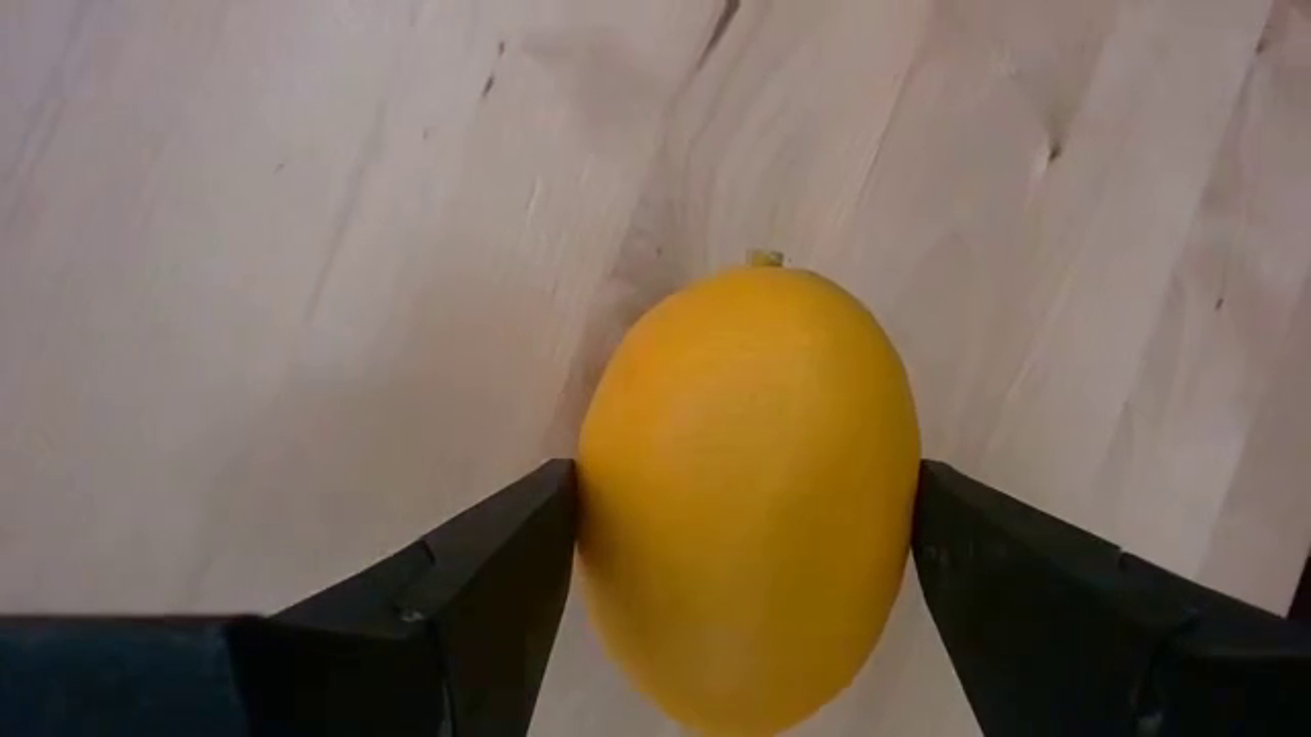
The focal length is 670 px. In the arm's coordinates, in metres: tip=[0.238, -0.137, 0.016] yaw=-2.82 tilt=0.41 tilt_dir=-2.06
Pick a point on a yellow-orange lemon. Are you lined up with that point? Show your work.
Yellow-orange lemon: pixel (748, 492)
Spot straight below the gripper: (722, 490)
Offset right in the picture ≈ -0.004 m
Offset up in the picture ≈ 0.003 m
Picture right, in the arm's axes = (cos(yaw), sin(yaw)) = (cos(-2.82), sin(-2.82)) = (-0.949, -0.316)
Picture up, in the arm's axes = (-sin(yaw), cos(yaw)) = (0.316, -0.949)
Move = offset right · picture right + offset up · picture up = -0.004 · (-0.949, -0.316) + 0.003 · (0.316, -0.949) = (0.005, -0.002) m
Target = tip + move = (0.238, -0.137) + (0.005, -0.002) = (0.243, -0.139) m
Distance to move = √(0.005² + (-0.002)²) = 0.005 m
Lined up (within 0.02 m)? 0.005 < 0.02, so yes
